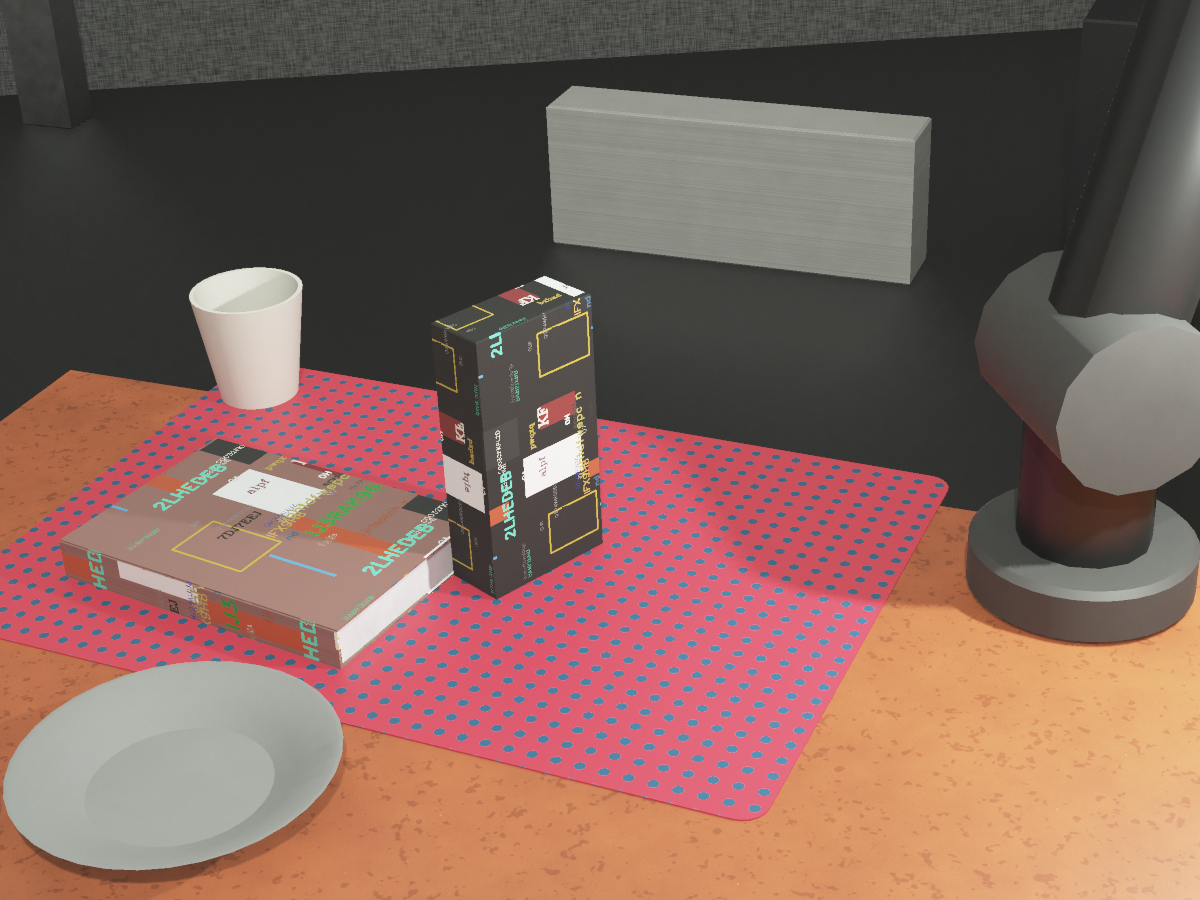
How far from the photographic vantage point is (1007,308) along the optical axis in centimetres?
110.6

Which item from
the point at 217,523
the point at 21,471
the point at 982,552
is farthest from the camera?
the point at 21,471

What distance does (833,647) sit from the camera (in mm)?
1119

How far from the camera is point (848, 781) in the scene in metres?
1.016

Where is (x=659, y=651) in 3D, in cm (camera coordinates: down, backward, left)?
(11.4, -112.2, -3.4)

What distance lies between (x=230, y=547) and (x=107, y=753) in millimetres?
176

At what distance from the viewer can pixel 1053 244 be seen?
11.704 feet

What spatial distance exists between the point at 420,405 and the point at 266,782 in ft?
1.398

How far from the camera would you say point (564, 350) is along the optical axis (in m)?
1.145

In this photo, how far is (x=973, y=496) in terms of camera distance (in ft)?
9.199

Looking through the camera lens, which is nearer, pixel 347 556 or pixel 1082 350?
pixel 1082 350

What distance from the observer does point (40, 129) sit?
434.8cm

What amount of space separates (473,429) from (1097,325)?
0.348 metres

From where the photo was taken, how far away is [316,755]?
3.372 ft

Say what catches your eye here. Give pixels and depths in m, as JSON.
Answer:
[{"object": "plate", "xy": [173, 765], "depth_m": 1.044}, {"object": "cup", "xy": [251, 339], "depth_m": 1.370}]

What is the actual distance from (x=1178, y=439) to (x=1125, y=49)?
2079 millimetres

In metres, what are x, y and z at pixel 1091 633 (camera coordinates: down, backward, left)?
(0.102, -1.105, -0.274)

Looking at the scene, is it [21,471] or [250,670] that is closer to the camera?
[250,670]
